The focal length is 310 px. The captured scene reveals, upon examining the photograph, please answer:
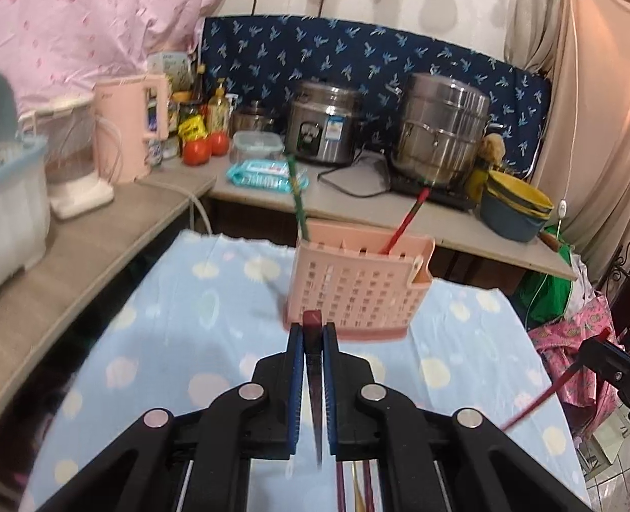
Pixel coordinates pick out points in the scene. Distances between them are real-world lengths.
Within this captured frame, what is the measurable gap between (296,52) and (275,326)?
3.503 feet

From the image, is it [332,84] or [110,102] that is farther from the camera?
[332,84]

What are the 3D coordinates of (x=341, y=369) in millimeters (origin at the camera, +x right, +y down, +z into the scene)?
(8, 34, 89)

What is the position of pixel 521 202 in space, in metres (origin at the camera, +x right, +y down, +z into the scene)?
(0.565, -0.142, 0.704)

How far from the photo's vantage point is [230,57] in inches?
41.83

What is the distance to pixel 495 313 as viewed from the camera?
536 mm

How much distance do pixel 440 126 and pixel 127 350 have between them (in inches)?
34.29

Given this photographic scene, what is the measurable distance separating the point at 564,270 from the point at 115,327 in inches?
42.46

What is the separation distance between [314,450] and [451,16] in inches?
57.91

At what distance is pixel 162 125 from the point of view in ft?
1.98

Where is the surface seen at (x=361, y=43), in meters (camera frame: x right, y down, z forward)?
(0.176, -0.792, 0.956)

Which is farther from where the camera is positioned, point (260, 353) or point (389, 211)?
point (389, 211)

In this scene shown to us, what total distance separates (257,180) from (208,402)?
0.56m

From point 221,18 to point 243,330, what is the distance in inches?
48.66

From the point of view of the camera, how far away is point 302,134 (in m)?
0.91

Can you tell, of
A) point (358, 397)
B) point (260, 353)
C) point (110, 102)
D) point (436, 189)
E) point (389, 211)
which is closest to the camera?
point (358, 397)

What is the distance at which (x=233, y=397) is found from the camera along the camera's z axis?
72 millimetres

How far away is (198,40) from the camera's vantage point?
100.8cm

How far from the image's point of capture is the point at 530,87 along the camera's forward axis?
0.88 m

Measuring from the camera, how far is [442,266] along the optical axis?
88.6cm

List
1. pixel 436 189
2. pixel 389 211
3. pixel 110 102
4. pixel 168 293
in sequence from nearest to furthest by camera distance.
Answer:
1. pixel 168 293
2. pixel 110 102
3. pixel 389 211
4. pixel 436 189

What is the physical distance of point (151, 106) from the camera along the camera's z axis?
1.979 ft
